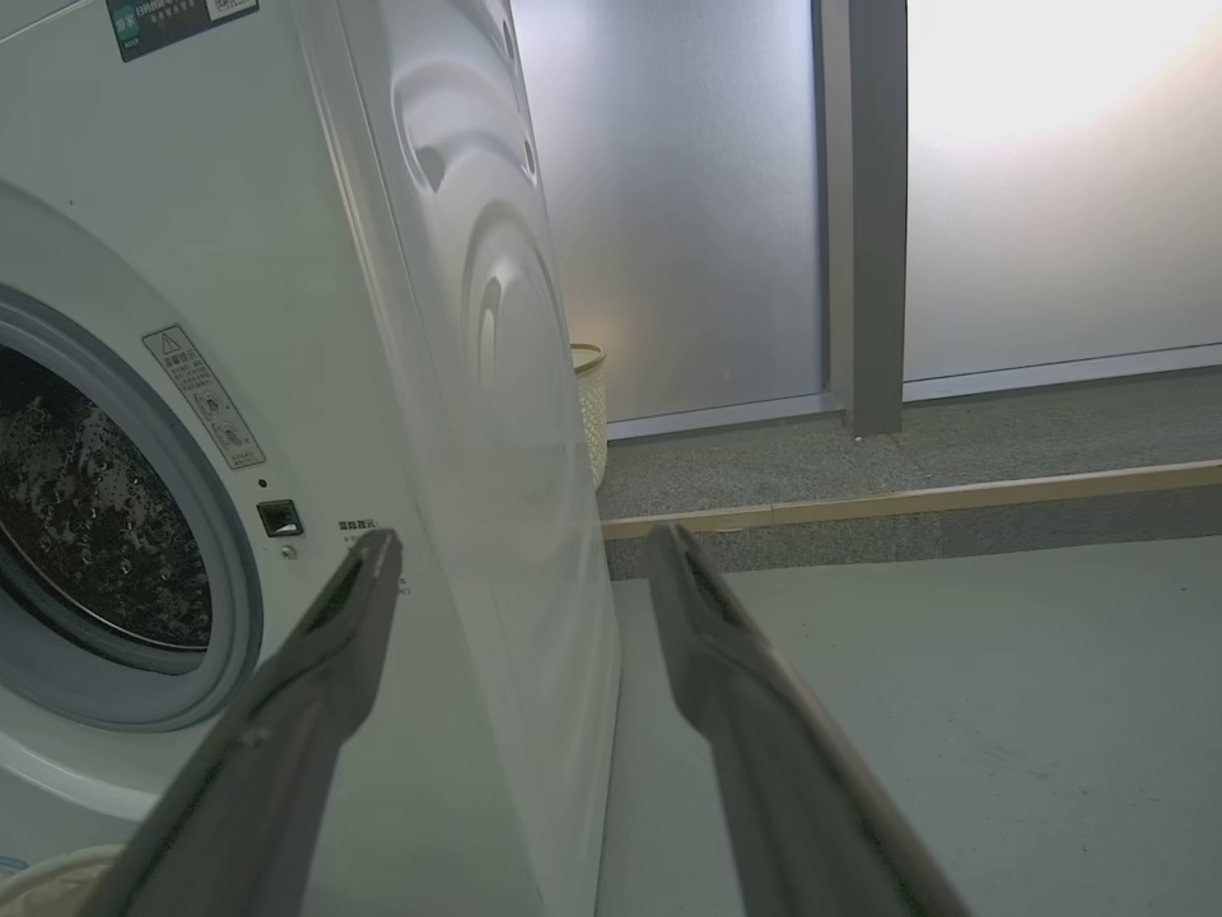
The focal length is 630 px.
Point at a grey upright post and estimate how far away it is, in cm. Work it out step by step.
Pixel: (863, 217)
Edge pixels: (824, 219), (906, 219)
Span in pixels = 906 - 824 = 82 px
Real span ≈ 12.9 cm
Depth = focal length × real span / span in pixels = 630 × 12.9 / 82 = 99.1 cm
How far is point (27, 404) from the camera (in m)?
0.481
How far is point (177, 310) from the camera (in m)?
0.291
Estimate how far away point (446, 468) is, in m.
0.328
